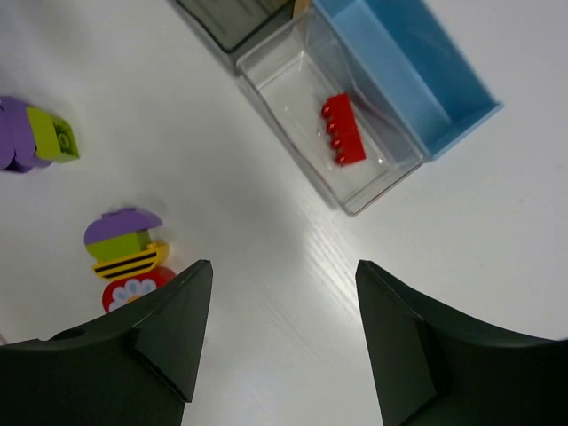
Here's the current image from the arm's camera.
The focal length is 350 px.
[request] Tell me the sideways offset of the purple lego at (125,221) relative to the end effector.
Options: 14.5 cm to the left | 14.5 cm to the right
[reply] 14.5 cm to the left
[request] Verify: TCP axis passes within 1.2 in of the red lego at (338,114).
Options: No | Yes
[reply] No
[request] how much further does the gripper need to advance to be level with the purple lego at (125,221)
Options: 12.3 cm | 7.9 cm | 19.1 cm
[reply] 12.3 cm
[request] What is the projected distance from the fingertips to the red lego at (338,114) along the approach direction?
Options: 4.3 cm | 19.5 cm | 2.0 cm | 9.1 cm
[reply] 19.5 cm
